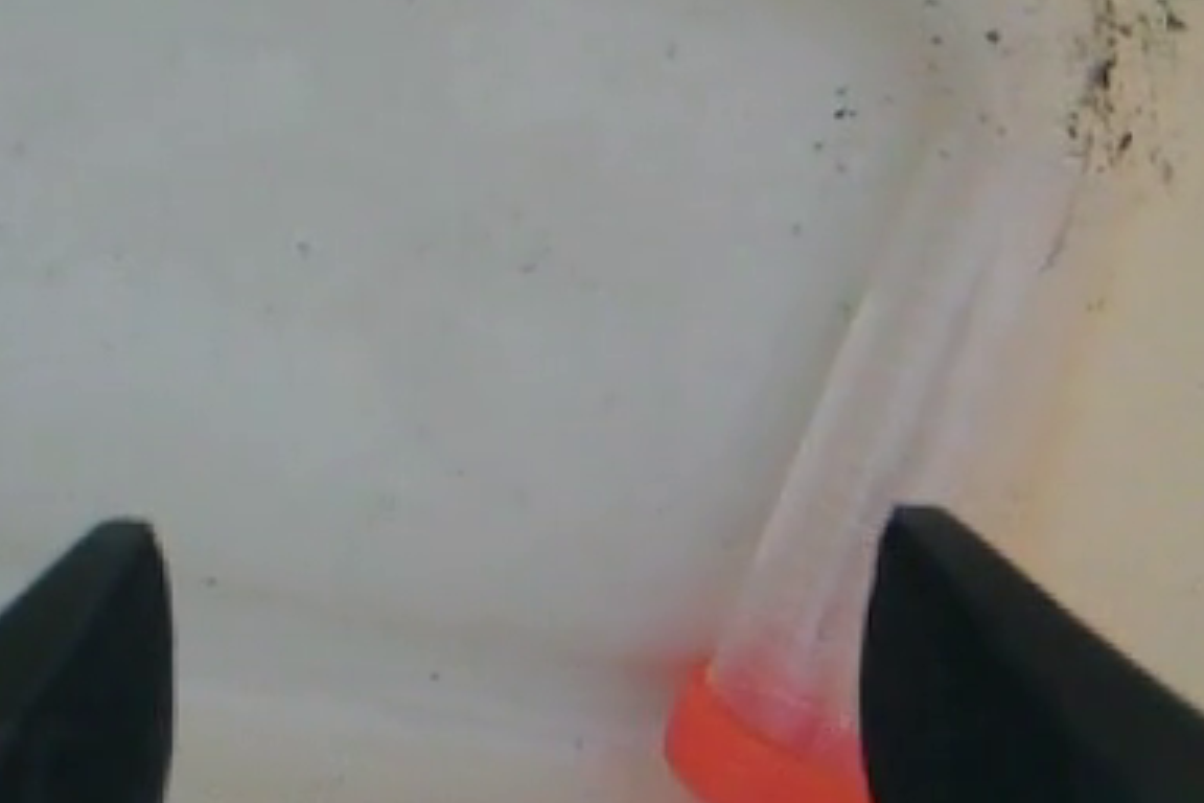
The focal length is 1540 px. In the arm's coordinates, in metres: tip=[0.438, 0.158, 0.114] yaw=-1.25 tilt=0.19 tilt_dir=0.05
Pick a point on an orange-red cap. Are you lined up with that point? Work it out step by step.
Orange-red cap: pixel (772, 770)
Where the gripper would land: (469, 295)
Gap right in the image ≈ 0.047 m
Gap up in the image ≈ -0.069 m
Image right, in the arm's axes = (cos(yaw), sin(yaw)) = (cos(-1.25), sin(-1.25)) = (0.315, -0.949)
Image up, in the arm's axes = (-sin(yaw), cos(yaw)) = (0.949, 0.315)
Move = gap right × image right + gap up × image up = 0.047 × (0.315, -0.949) + (-0.069) × (0.949, 0.315) = (-0.051, -0.066) m
New position = tip + move = (0.438, 0.158) + (-0.051, -0.066) = (0.387, 0.092) m
Length of the move = √((-0.051)² + (-0.066)²) = 0.083 m
Lined up (within 0.02 m)? 0.083 ≥ 0.02, so no
